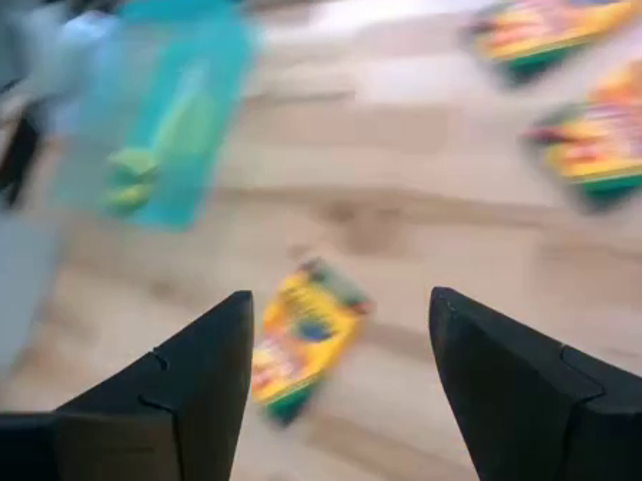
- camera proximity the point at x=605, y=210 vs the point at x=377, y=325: the point at x=605, y=210
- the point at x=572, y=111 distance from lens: 317 millimeters
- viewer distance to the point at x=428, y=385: 318 millimeters
